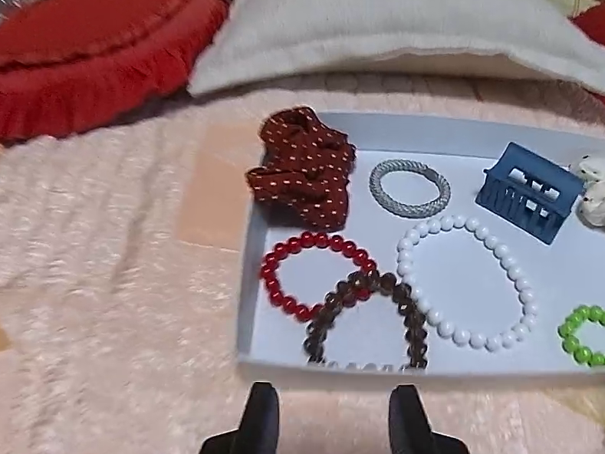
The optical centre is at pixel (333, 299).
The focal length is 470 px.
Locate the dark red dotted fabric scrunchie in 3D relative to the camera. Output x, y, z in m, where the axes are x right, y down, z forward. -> (-0.016, -0.071, 0.279)
